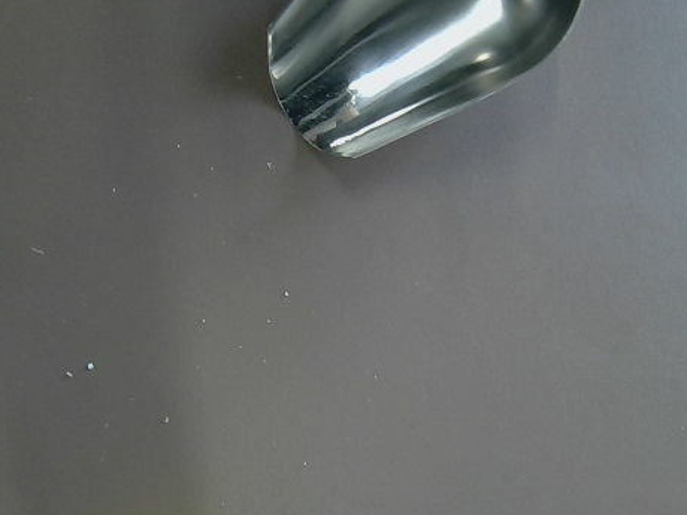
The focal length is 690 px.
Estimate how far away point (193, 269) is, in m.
0.341
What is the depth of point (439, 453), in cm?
36.0
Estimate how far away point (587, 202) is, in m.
0.350
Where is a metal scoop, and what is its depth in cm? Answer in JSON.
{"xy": [426, 52], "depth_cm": 31.5}
